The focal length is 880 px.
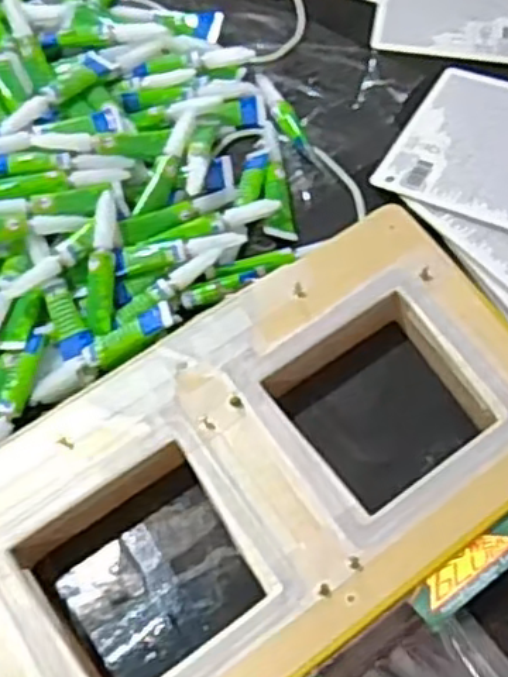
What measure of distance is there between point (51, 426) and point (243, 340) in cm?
10.0

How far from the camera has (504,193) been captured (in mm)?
489

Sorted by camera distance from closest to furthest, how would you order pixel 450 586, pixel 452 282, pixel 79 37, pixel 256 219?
pixel 450 586
pixel 452 282
pixel 256 219
pixel 79 37

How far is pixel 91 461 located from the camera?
0.431 meters

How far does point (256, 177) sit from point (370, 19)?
0.154 m

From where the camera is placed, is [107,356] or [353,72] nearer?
[107,356]

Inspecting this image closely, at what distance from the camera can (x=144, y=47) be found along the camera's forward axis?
1.834ft

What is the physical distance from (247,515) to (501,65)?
34.1 cm

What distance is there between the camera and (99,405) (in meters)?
0.440

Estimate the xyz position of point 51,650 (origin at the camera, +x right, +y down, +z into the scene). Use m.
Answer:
(-0.084, 0.132, 0.393)

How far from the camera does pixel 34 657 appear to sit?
0.394 meters

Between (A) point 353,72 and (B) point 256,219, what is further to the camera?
(A) point 353,72

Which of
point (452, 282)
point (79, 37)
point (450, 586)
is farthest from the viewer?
point (79, 37)

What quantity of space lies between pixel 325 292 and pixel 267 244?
0.071 meters

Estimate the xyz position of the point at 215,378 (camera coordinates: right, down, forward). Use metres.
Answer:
(-0.018, 0.019, 0.439)

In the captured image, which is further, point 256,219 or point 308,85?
point 308,85

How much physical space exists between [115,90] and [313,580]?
316 mm

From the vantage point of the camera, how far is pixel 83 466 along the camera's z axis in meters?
0.430

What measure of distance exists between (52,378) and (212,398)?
9.0 centimetres

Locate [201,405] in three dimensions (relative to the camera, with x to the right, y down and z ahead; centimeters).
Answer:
(-2.4, 3.2, 43.5)

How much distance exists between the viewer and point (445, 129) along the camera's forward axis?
52.5cm

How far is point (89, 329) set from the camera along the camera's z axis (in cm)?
48.4

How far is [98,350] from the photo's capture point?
46.7 centimetres
